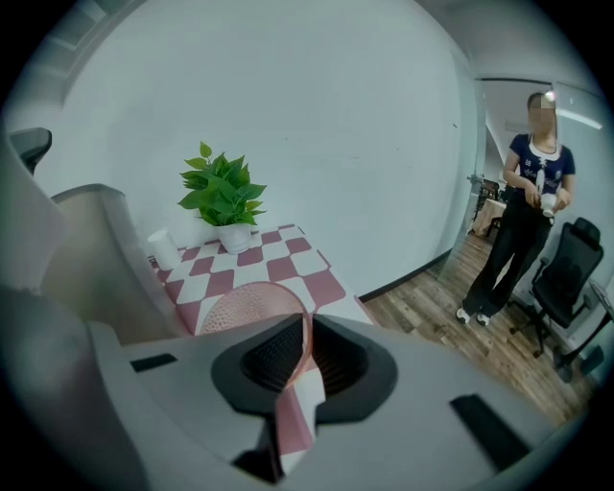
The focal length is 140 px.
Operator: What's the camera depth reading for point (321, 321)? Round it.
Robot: about 9 cm
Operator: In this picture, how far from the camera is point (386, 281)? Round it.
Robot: about 101 cm
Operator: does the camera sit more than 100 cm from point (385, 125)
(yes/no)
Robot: no
